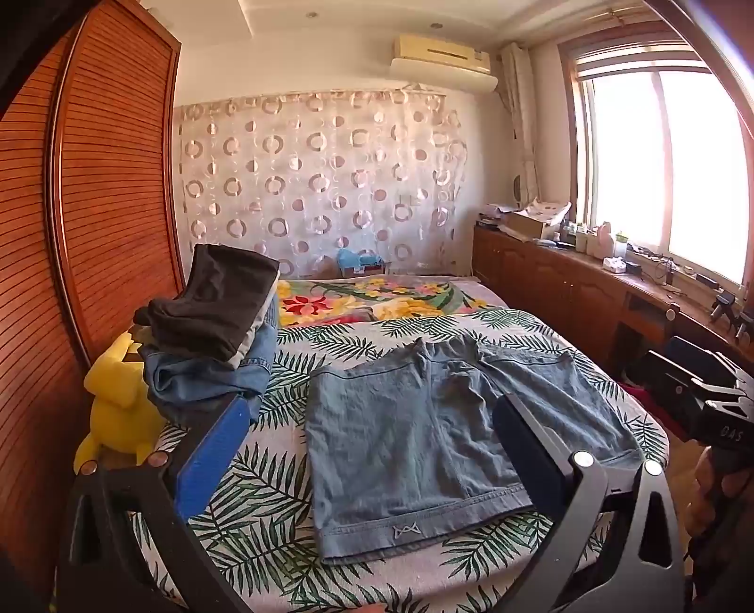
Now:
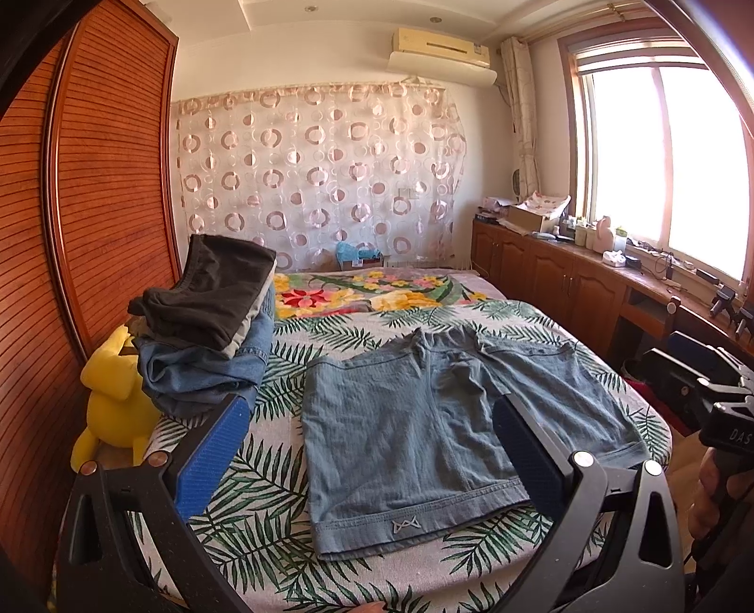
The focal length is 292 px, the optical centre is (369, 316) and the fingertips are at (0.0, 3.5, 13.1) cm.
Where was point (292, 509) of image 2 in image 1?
[296, 515]
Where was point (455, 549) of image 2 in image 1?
[454, 553]
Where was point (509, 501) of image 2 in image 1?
[507, 507]
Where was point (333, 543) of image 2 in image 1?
[336, 548]
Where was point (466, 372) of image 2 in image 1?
[466, 382]
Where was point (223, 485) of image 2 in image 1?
[228, 492]
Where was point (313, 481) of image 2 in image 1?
[317, 489]
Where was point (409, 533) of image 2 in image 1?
[410, 538]
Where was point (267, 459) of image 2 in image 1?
[272, 466]
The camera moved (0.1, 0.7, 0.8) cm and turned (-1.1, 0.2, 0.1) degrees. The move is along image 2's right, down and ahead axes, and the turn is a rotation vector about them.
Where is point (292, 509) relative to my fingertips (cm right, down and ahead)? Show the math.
Match in image 1: (296, 515)
Lens distortion: too large to triangulate
Estimated depth ≈ 21.0 cm
Right of the camera ≈ -6.8 cm
Down from the camera ≈ 17.0 cm
From the fingertips = (right, down, depth) − fingertips = (-6.8, 17.0, 21.0) − (0.0, 3.5, 13.1) = (-6.8, 13.5, 7.9) cm
Between the fingers? no
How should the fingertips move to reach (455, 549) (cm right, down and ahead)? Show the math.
Match in image 1: (454, 553)
Lens distortion: too large to triangulate
Estimated depth ≈ 17.2 cm
Right of the camera ≈ 6.9 cm
Down from the camera ≈ 18.8 cm
From the fingertips = (right, down, depth) − fingertips = (6.9, 18.8, 17.2) − (0.0, 3.5, 13.1) = (6.9, 15.3, 4.1) cm
Between the fingers? no
